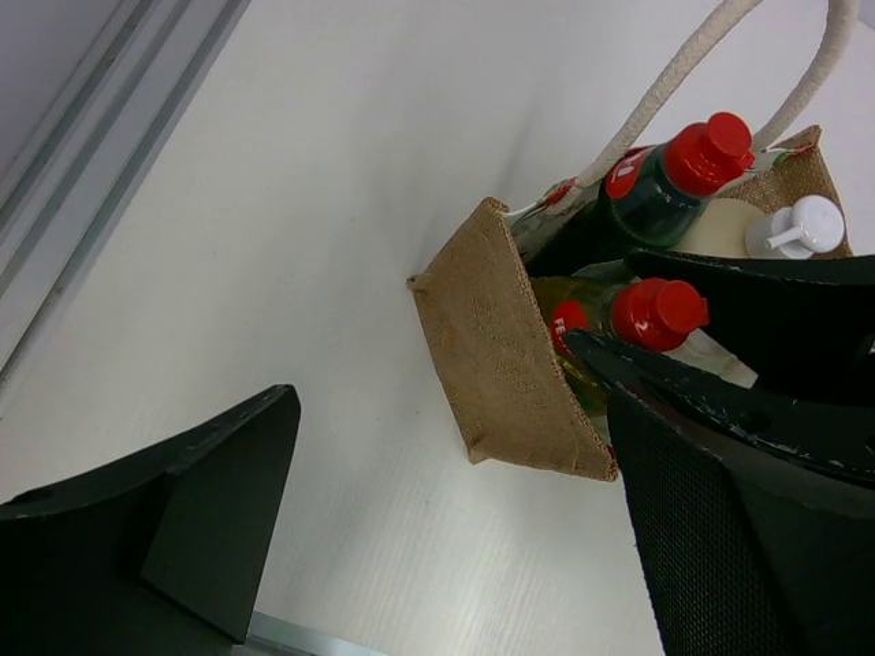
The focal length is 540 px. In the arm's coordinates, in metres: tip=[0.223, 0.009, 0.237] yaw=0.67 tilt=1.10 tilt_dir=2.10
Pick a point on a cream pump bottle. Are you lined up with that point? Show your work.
Cream pump bottle: pixel (804, 226)
Spot straight below the gripper: (365, 422)
Error right in the picture ≈ 0.197 m
Error up in the picture ≈ 0.093 m
Picture right, in the arm's axes = (cos(yaw), sin(yaw)) = (cos(0.67), sin(0.67)) = (0.784, 0.621)
Picture up, in the arm's axes = (-sin(yaw), cos(yaw)) = (-0.621, 0.784)
Move = error right * picture right + error up * picture up = 0.197 * (0.784, 0.621) + 0.093 * (-0.621, 0.784) = (0.097, 0.195) m
New position = tip + move = (0.223, 0.009) + (0.097, 0.195) = (0.320, 0.204) m
Length of the move = sqrt(0.097^2 + 0.195^2) = 0.218 m
Lined up (within 0.02 m)? 0.218 >= 0.02, so no
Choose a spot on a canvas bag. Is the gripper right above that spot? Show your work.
Canvas bag: pixel (499, 349)
Spot straight below the gripper: (365, 422)
Error right in the picture ≈ 0.061 m
Error up in the picture ≈ 0.036 m
Picture right, in the arm's axes = (cos(yaw), sin(yaw)) = (cos(0.67), sin(0.67)) = (0.784, 0.621)
Picture up, in the arm's axes = (-sin(yaw), cos(yaw)) = (-0.621, 0.784)
Move = error right * picture right + error up * picture up = 0.061 * (0.784, 0.621) + 0.036 * (-0.621, 0.784) = (0.025, 0.066) m
New position = tip + move = (0.223, 0.009) + (0.025, 0.066) = (0.248, 0.075) m
Length of the move = sqrt(0.025^2 + 0.066^2) = 0.071 m
Lined up (within 0.02 m)? 0.071 >= 0.02, so no
